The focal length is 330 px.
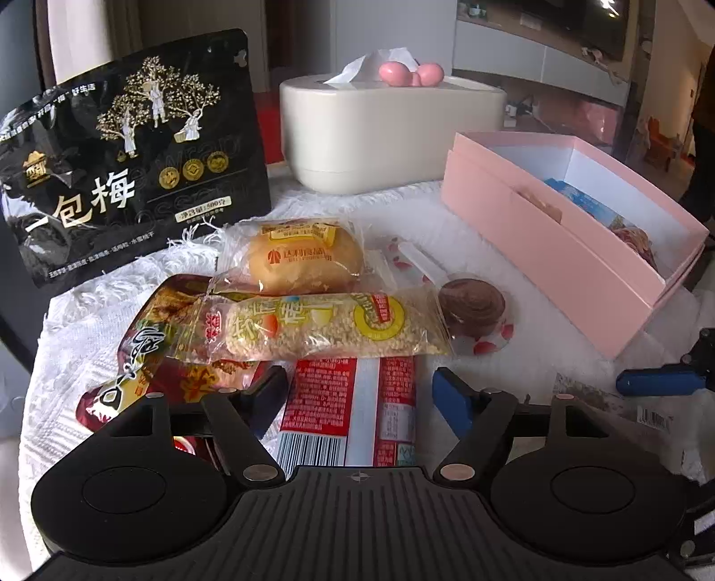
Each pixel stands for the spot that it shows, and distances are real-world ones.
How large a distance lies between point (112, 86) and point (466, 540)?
0.955 ft

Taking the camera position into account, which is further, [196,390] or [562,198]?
[562,198]

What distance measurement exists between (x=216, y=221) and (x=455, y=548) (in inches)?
10.14

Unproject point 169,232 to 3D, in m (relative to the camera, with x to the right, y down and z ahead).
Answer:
(-0.146, -0.048, 0.226)

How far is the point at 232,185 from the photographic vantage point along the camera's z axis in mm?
237

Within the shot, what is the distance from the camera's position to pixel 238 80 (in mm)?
203

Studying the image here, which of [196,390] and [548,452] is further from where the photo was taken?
[196,390]

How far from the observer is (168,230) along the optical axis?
0.225m

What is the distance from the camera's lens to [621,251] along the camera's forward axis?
0.453 ft

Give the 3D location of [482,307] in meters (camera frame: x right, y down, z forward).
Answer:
(0.069, 0.007, 0.179)

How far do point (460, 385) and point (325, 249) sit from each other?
99 mm

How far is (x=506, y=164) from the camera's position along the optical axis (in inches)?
7.84

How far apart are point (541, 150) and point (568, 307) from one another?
195mm

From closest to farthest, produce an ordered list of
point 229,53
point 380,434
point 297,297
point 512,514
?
point 512,514 < point 380,434 < point 297,297 < point 229,53

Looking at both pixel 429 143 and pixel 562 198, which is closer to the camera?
pixel 562 198

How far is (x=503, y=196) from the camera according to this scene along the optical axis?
211 mm

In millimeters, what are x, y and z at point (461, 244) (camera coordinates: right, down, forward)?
(77, -38, 240)

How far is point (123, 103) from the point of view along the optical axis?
0.165 m

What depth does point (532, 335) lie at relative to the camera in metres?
0.179

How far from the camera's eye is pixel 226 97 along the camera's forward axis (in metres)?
0.205

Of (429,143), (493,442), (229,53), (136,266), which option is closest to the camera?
(493,442)

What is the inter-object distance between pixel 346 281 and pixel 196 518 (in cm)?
13.8

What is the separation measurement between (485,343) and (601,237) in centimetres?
9.2
